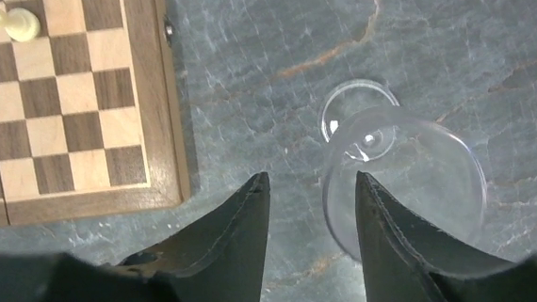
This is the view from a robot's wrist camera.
(1) What's the approach distance from the fingertips to the chessboard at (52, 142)? [meters] Round it.
Solution: around 0.12 m
(2) lateral offset of the chessboard from the gripper fingers? [meters] Round it.
Solution: 0.21 m left
